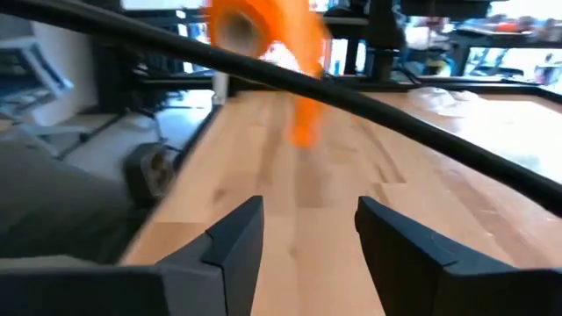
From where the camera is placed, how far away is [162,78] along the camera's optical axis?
2.263ft

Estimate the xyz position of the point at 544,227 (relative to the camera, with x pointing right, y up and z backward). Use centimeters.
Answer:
(24.4, -6.5, -26.6)

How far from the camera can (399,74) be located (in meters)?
0.693

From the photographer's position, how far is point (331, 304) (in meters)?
0.196

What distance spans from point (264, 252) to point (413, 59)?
3156mm

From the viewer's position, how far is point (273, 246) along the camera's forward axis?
0.243m

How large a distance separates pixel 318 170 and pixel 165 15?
2.672m

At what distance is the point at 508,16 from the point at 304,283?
2.640 metres

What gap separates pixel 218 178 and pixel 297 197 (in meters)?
0.099

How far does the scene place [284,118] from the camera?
0.512 metres

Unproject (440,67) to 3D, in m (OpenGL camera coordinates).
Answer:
(1.569, 0.936, -2.870)

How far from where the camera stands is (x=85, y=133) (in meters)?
2.216

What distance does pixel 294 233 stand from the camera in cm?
25.8

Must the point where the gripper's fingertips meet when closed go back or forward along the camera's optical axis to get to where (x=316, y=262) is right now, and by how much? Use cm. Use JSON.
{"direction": "forward", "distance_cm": 11.9}

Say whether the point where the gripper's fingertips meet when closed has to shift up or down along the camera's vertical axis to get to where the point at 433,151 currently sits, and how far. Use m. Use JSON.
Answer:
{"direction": "up", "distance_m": 0.030}

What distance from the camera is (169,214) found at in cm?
27.9

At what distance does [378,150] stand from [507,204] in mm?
161

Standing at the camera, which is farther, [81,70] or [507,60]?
[507,60]

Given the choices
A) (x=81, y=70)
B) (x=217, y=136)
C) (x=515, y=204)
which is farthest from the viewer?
(x=81, y=70)

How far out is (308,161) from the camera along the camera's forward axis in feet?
1.240

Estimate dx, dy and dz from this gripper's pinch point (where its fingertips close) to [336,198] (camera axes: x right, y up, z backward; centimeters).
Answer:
(4.4, -2.4, -19.5)

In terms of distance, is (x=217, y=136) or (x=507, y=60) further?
(x=507, y=60)

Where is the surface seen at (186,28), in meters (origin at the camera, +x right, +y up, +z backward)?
(-0.920, 1.211, -2.617)

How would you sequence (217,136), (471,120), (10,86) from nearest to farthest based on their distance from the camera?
(217,136), (471,120), (10,86)

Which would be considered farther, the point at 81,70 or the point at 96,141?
the point at 81,70

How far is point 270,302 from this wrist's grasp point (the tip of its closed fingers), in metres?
0.121

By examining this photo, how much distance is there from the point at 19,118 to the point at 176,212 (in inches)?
85.91
